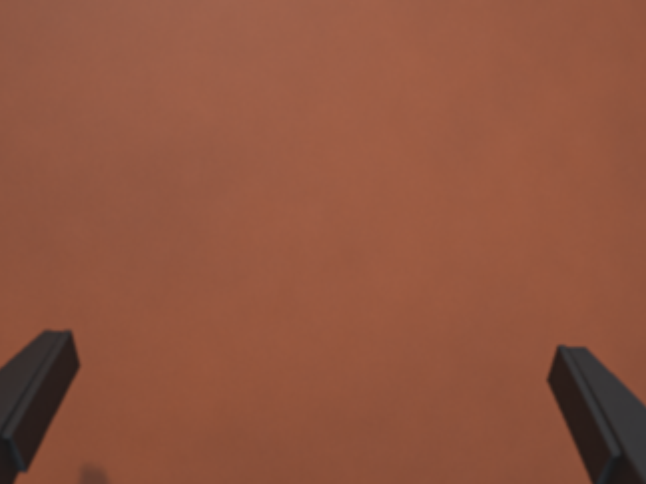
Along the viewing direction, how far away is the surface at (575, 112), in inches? 6.4 inches.
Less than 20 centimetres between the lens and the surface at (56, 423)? Yes.
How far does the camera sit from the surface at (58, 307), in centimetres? 12.5 centimetres.
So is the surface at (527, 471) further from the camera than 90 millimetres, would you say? Yes.
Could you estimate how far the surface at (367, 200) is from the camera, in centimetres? 14.5 centimetres.
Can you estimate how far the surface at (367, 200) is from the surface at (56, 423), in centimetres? 9.5 centimetres.
